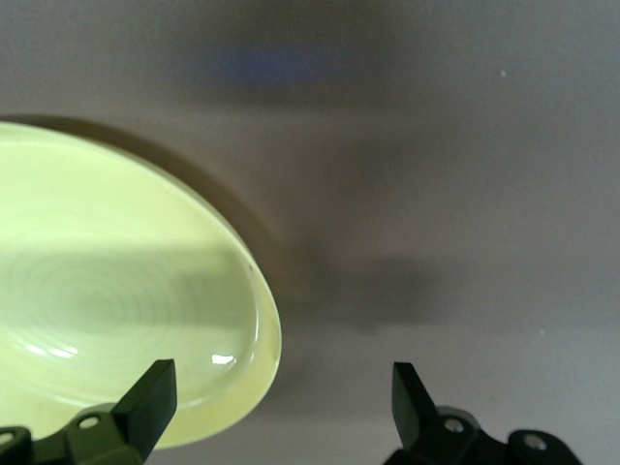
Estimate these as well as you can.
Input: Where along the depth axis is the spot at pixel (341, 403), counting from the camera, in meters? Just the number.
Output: 0.216
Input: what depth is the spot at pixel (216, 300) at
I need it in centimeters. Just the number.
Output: 17.1
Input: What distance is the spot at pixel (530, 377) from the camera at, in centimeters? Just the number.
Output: 20.4
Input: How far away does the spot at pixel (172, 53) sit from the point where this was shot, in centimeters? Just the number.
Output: 12.2
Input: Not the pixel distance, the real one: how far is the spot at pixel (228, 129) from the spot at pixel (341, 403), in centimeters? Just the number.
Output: 16.5
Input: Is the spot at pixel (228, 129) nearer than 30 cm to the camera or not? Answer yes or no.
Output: Yes
